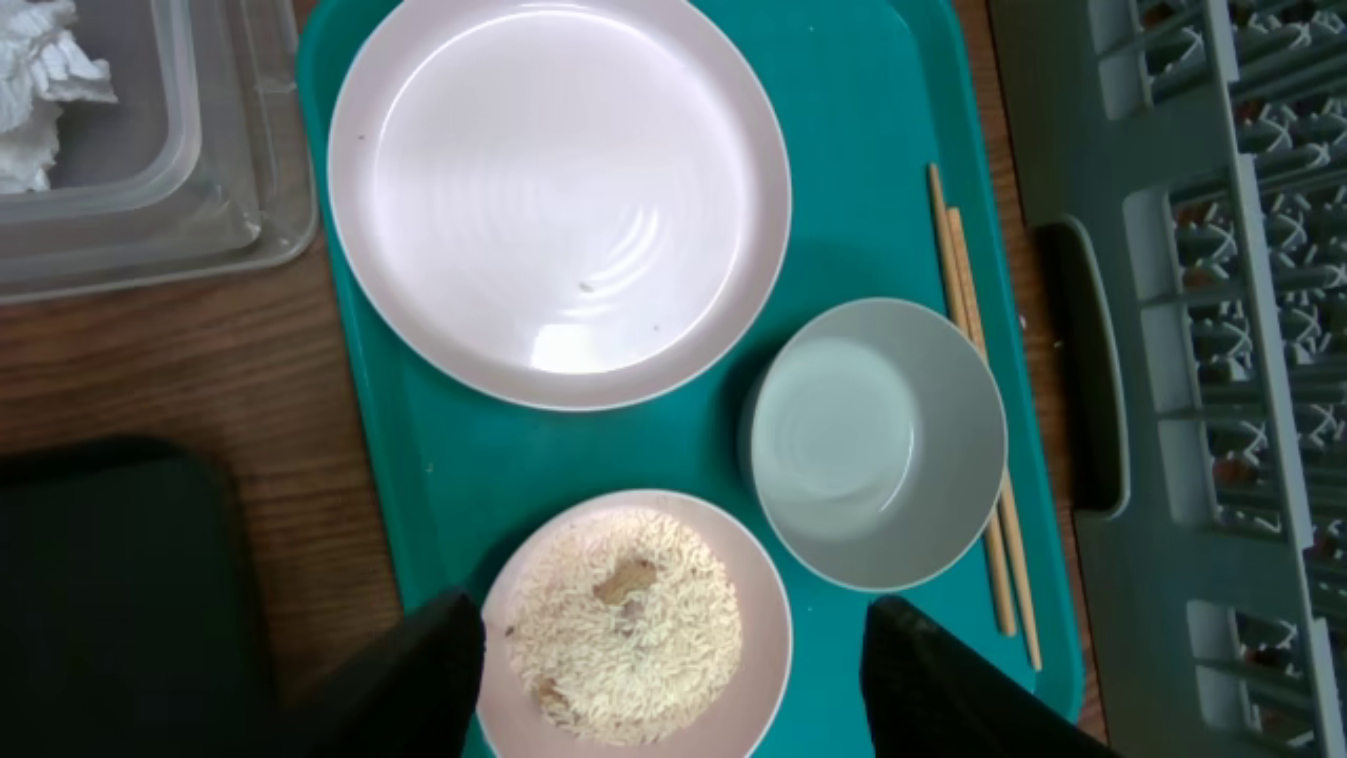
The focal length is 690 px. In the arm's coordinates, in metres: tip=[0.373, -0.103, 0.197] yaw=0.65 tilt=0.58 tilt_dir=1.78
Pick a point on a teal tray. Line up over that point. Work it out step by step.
Teal tray: pixel (485, 462)
Going straight down, the gripper lands at: (543, 489)
Error right in the picture ≈ -0.024 m
Error up in the picture ≈ 0.012 m
Picture right, in the arm's axes = (cos(yaw), sin(yaw)) = (cos(0.65), sin(0.65)) = (0.796, 0.605)
Picture up, in the arm's axes = (-sin(yaw), cos(yaw)) = (-0.605, 0.796)
Move = error right × picture right + error up × picture up = -0.024 × (0.796, 0.605) + 0.012 × (-0.605, 0.796) = (-0.026, -0.005) m
New position = tip + move = (0.373, -0.103) + (-0.026, -0.005) = (0.347, -0.108) m
Length of the move = √((-0.026)² + (-0.005)²) = 0.026 m
Lined up before moving (within 0.02 m)? 0.026 ≥ 0.02, so no
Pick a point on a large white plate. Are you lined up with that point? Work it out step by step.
Large white plate: pixel (558, 175)
Going straight down, the gripper lands at: (543, 489)
Error right in the picture ≈ 0.003 m
Error up in the picture ≈ 0.132 m
Picture right, in the arm's axes = (cos(yaw), sin(yaw)) = (cos(0.65), sin(0.65)) = (0.796, 0.605)
Picture up, in the arm's axes = (-sin(yaw), cos(yaw)) = (-0.605, 0.796)
Move = error right × picture right + error up × picture up = 0.003 × (0.796, 0.605) + 0.132 × (-0.605, 0.796) = (-0.077, 0.107) m
New position = tip + move = (0.373, -0.103) + (-0.077, 0.107) = (0.296, 0.004) m
Length of the move = √((-0.077)² + 0.107²) = 0.132 m
Lined up (within 0.02 m)? 0.132 ≥ 0.02, so no
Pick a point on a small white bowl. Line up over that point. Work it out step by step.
Small white bowl: pixel (872, 430)
Going straight down, the gripper lands at: (543, 489)
Error right in the picture ≈ 0.154 m
Error up in the picture ≈ 0.026 m
Picture right, in the arm's axes = (cos(yaw), sin(yaw)) = (cos(0.65), sin(0.65)) = (0.796, 0.605)
Picture up, in the arm's axes = (-sin(yaw), cos(yaw)) = (-0.605, 0.796)
Move = error right × picture right + error up × picture up = 0.154 × (0.796, 0.605) + 0.026 × (-0.605, 0.796) = (0.107, 0.114) m
New position = tip + move = (0.373, -0.103) + (0.107, 0.114) = (0.480, 0.011) m
Length of the move = √(0.107² + 0.114²) = 0.156 m
Lined up before moving (within 0.02 m)? 0.156 ≥ 0.02, so no
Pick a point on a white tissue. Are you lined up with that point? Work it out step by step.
White tissue: pixel (49, 72)
Going straight down, the gripper lands at: (543, 489)
Error right in the picture ≈ -0.162 m
Error up in the picture ≈ 0.137 m
Picture right, in the arm's axes = (cos(yaw), sin(yaw)) = (cos(0.65), sin(0.65)) = (0.796, 0.605)
Picture up, in the arm's axes = (-sin(yaw), cos(yaw)) = (-0.605, 0.796)
Move = error right × picture right + error up × picture up = -0.162 × (0.796, 0.605) + 0.137 × (-0.605, 0.796) = (-0.212, 0.011) m
New position = tip + move = (0.373, -0.103) + (-0.212, 0.011) = (0.161, -0.092) m
Length of the move = √((-0.212)² + 0.011²) = 0.212 m
Lined up (within 0.02 m)? 0.212 ≥ 0.02, so no
